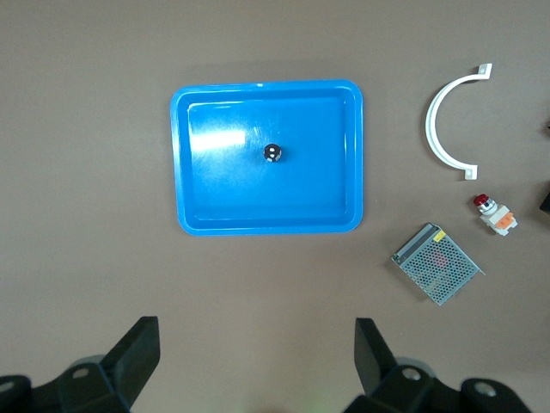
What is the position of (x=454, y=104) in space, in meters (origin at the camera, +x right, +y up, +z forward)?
(0.316, 0.189, 0.592)

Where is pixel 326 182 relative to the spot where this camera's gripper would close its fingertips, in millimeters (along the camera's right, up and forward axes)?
(102, 113, 454)

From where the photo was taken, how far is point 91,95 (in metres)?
0.605

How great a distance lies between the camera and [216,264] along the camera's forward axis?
647 millimetres

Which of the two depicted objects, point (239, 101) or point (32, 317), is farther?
point (32, 317)

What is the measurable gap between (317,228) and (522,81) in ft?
1.459

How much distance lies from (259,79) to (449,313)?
1.888ft

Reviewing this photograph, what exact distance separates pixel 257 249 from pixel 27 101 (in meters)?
0.506

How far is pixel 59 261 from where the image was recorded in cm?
65.4

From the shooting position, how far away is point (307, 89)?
57.4cm

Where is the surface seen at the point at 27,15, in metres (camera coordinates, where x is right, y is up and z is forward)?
(-0.443, 0.344, 0.588)

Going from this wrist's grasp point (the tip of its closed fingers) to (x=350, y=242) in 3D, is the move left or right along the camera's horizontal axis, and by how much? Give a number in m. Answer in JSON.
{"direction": "right", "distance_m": 0.148}

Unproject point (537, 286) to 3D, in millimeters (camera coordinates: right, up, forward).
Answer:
(502, -148, 638)

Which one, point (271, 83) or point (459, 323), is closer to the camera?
point (271, 83)

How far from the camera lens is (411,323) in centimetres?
65.6

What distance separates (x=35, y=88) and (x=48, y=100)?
0.030 meters

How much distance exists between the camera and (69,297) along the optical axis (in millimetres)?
664

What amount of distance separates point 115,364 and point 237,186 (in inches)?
20.42

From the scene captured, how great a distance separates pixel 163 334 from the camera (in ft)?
2.203

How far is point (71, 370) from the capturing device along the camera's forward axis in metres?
0.105

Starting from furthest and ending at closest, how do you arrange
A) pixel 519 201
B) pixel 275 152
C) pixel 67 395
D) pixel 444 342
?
pixel 444 342 > pixel 519 201 > pixel 275 152 > pixel 67 395

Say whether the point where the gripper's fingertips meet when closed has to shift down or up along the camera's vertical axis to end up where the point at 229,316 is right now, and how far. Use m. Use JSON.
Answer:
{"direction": "down", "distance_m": 0.149}

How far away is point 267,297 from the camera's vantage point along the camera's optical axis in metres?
0.655

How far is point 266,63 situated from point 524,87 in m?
0.459

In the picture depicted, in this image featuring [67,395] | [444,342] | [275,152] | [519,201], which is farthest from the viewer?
[444,342]

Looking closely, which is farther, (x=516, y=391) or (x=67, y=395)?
(x=516, y=391)

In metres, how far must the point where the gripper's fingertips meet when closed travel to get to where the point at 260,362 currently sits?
0.569
